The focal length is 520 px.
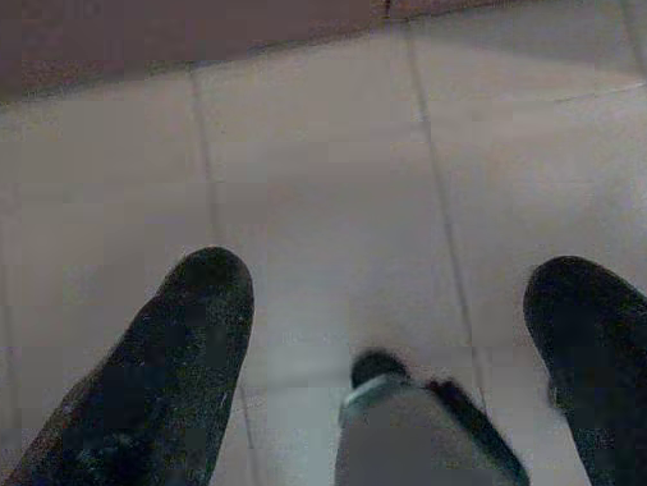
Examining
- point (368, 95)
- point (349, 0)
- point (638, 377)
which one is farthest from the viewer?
point (368, 95)

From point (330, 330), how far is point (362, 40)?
35.7cm

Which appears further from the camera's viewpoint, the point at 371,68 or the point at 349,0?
the point at 371,68

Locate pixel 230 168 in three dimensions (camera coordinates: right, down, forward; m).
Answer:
(-0.112, -0.092, 0.638)

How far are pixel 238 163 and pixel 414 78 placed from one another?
239mm

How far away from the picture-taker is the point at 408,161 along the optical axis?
619mm

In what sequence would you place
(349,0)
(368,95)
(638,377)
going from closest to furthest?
(638,377) → (349,0) → (368,95)

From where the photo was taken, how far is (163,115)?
25.80 inches

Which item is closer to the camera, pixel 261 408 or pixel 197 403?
pixel 197 403

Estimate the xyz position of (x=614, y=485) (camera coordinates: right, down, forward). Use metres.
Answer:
(0.042, 0.035, 0.071)

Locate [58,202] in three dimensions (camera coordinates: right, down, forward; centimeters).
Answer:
(-32.8, -5.0, 65.8)

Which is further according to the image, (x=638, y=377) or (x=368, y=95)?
(x=368, y=95)

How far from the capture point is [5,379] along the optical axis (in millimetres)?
641

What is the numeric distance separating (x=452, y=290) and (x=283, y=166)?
25.2 centimetres

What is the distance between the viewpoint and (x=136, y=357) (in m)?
0.068

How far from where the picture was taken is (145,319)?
0.250ft

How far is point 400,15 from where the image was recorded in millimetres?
624

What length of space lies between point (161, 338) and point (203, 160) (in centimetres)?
59.6

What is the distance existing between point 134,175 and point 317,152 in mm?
229

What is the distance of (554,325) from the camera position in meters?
0.090

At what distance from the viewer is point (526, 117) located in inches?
23.98

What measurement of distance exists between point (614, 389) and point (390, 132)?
0.576 m

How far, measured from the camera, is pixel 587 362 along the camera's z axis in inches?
3.06
